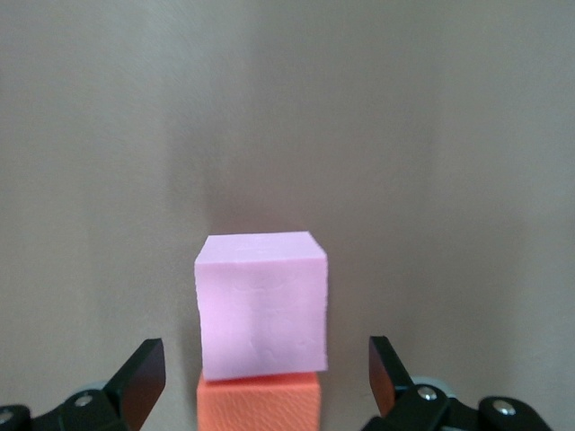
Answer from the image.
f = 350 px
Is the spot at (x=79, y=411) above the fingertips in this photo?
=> No.
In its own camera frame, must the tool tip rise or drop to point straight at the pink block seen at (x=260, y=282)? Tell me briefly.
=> Up in the wrist-cam view.
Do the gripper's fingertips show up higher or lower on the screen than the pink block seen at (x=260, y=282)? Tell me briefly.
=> The gripper's fingertips are lower in the picture.
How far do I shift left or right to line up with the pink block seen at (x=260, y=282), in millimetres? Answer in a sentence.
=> It comes to 2 millimetres to the left.
